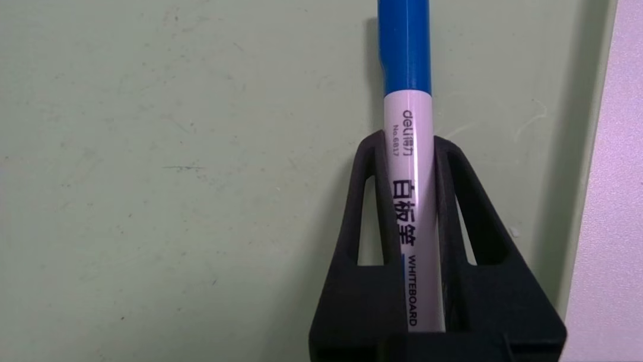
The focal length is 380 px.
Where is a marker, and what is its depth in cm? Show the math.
Position in the image: (401, 2)
Opposite edges: (387, 159), (433, 157)
Size in the image = sqrt((433 - 387)^2 + (159 - 157)^2) = 46 px
True size: about 1.2 cm
Depth = focal length * true size / size in the image = 380 * 1.2 / 46 = 9.9 cm
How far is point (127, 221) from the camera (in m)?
0.115
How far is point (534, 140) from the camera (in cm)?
11.9
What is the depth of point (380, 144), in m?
0.109
